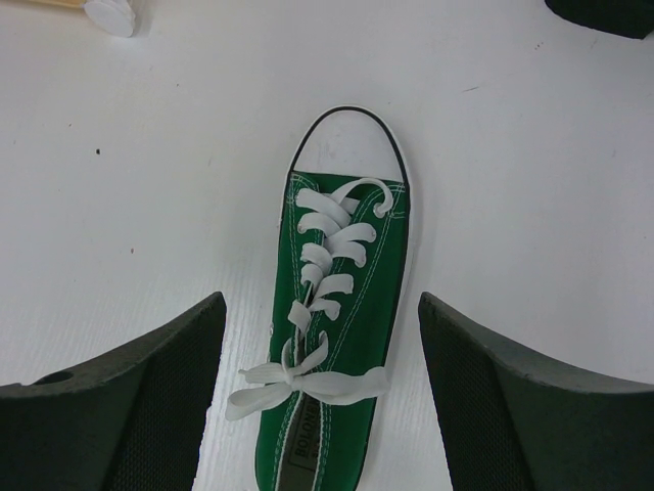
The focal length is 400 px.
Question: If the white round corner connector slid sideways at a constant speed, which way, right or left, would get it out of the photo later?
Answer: right

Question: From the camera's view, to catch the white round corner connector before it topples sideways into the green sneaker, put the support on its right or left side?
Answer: right

